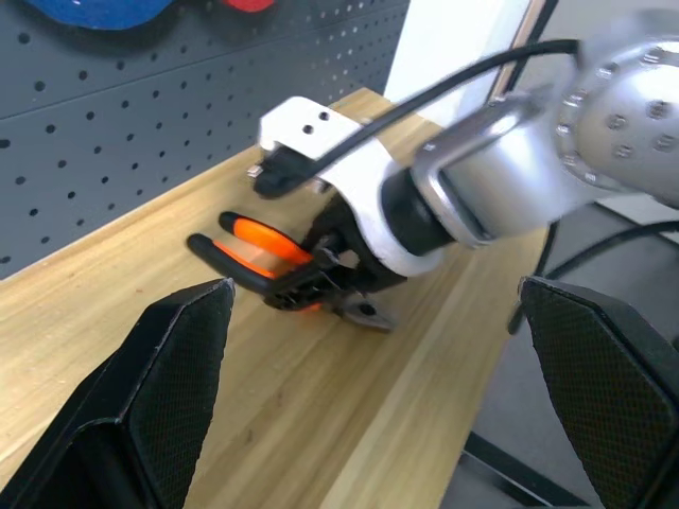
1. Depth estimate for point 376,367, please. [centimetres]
~29.6 cm
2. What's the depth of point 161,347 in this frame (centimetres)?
~6.8 cm
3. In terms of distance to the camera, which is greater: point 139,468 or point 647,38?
point 647,38
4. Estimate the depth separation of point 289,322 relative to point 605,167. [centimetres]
~14.1 cm
